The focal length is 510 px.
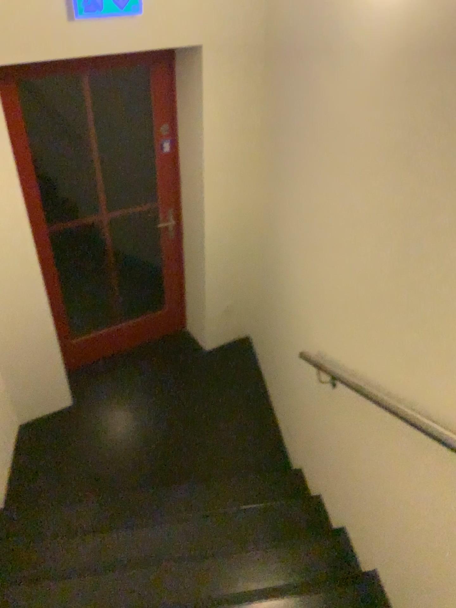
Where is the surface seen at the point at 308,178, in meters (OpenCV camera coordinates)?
(0.37, -0.54, 2.31)

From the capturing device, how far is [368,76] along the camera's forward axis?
63.9 inches

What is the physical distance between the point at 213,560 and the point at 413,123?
1.81 metres

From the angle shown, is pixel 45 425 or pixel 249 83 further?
pixel 45 425

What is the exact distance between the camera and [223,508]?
250cm

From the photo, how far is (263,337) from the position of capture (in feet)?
11.5

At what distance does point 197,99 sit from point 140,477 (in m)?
2.11

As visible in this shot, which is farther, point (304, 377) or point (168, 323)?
point (168, 323)

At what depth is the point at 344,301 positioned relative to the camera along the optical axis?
79.6 inches

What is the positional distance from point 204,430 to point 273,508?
0.84 meters

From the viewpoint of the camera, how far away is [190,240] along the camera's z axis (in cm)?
343

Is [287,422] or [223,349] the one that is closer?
[287,422]

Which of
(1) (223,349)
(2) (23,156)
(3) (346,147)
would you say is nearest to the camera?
(3) (346,147)

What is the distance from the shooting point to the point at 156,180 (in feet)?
11.3

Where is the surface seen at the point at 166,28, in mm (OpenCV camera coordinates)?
(-297, -1313, 2494)

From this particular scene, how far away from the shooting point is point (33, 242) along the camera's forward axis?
8.73 ft

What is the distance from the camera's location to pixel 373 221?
169cm

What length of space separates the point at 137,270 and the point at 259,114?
2.03m

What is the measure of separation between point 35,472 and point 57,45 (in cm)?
222

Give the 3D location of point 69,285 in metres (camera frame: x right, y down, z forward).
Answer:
(-1.21, -0.10, 3.89)

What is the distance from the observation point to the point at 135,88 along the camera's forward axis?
4.02m

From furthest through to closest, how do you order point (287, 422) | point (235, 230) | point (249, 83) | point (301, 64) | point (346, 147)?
point (235, 230) → point (287, 422) → point (249, 83) → point (301, 64) → point (346, 147)

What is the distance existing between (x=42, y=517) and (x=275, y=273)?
1.79 meters
